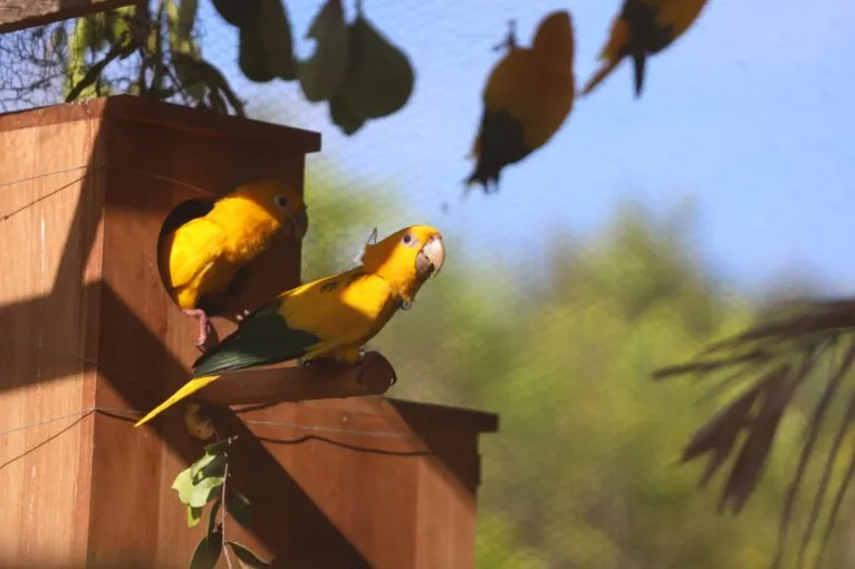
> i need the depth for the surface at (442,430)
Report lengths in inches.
83.5
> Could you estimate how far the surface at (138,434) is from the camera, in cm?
186.1
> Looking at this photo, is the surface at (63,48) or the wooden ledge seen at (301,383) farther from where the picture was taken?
surface at (63,48)
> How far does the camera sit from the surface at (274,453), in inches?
78.0
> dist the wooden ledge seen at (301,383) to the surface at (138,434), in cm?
19.6
